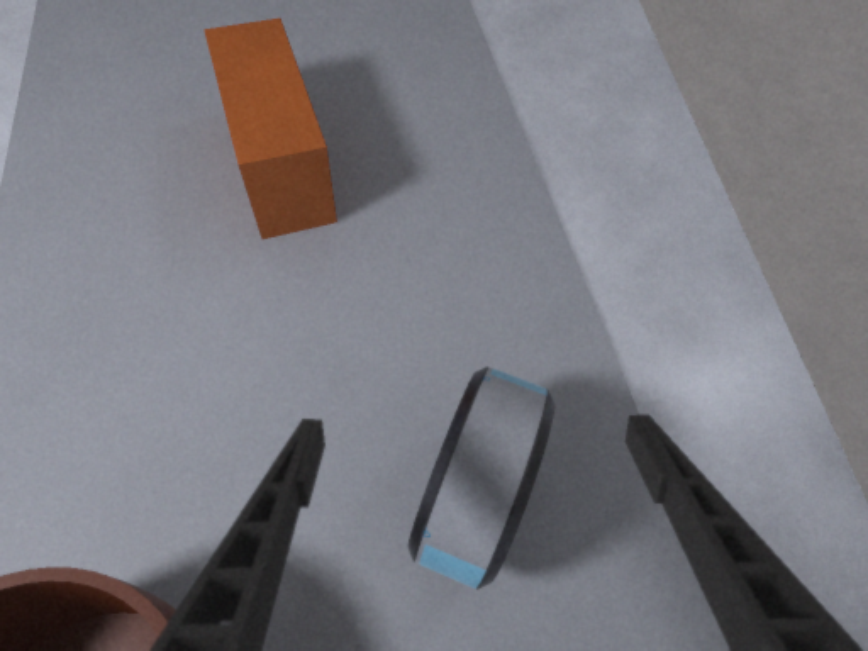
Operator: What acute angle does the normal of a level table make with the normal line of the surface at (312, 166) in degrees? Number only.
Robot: 90
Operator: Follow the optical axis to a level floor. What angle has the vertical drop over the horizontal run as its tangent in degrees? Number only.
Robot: 60
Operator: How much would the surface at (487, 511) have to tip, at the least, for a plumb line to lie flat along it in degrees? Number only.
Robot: 58
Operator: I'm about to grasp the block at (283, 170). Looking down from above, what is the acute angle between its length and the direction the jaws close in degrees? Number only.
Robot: 71
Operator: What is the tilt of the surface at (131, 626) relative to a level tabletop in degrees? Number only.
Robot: 0
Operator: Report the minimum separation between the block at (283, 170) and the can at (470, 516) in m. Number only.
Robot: 0.146
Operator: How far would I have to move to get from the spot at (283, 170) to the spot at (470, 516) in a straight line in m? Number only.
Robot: 0.207
